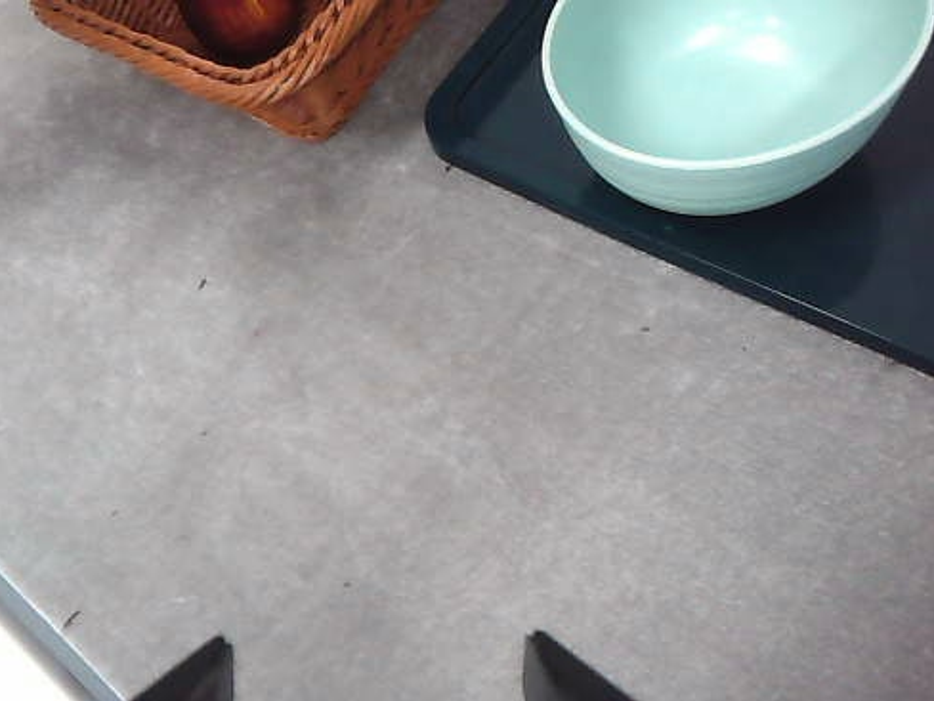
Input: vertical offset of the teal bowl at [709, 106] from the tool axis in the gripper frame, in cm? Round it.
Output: 8 centimeters up.
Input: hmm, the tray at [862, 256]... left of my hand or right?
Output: Right.
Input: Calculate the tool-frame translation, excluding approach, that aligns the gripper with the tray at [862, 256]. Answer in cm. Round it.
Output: 17 centimeters right, then 3 centimeters up.
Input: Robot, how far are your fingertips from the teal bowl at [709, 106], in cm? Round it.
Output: 30 centimeters.
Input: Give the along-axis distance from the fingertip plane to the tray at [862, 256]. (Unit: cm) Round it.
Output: 20 centimeters.
